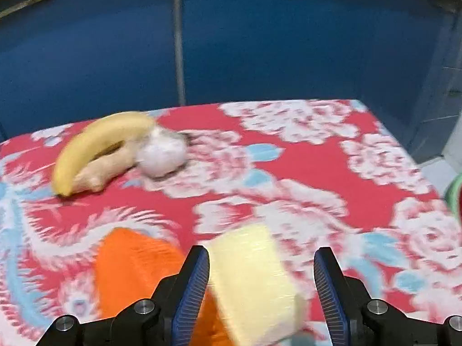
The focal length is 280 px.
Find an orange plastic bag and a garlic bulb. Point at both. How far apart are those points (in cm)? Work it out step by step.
Orange plastic bag: at (130, 264), depth ~ 15.6 cm
Garlic bulb: at (162, 151), depth ~ 24.9 cm
Difference in the image plane ~ 8.0 cm
Depth difference = 24.9 - 15.6 = 9.3 cm
Distance = sqrt(difference in the image plane**2 + depth difference**2) = sqrt(8.0**2 + 9.3**2) = 12.3 cm
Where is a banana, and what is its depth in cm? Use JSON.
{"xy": [120, 127], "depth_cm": 27.9}
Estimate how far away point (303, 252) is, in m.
0.22
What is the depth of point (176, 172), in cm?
27.1
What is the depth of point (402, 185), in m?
0.28
